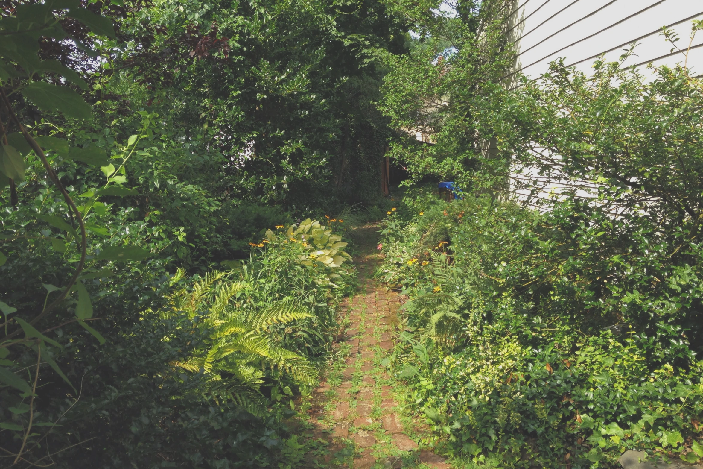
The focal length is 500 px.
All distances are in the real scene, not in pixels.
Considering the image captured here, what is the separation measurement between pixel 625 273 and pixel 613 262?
0.31ft

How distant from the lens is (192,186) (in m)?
5.21

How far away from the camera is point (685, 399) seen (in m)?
2.83

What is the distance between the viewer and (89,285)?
2.43m

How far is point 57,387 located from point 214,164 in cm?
504

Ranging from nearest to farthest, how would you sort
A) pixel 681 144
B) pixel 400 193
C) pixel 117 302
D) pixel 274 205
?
1. pixel 117 302
2. pixel 681 144
3. pixel 274 205
4. pixel 400 193

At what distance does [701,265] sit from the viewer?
9.62 ft

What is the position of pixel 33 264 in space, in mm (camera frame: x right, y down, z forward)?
(-1470, 137, 2312)

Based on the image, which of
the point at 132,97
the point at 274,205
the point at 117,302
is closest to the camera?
the point at 117,302

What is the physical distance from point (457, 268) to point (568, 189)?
1.59 meters

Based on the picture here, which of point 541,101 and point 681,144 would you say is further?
point 541,101

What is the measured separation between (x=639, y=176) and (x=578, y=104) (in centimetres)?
78

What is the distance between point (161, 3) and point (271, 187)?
3.60 meters

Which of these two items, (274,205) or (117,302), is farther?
(274,205)

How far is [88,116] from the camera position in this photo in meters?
0.97

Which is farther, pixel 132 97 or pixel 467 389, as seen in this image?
pixel 132 97

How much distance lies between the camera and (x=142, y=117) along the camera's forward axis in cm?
493

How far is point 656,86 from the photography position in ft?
10.5

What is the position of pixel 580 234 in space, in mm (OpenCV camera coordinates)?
(1529, -2, 3348)

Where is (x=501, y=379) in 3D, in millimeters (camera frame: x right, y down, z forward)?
(1089, 1054, 3637)

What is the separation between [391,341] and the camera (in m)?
5.66

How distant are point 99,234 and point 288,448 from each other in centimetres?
222

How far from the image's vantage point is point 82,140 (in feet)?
13.9
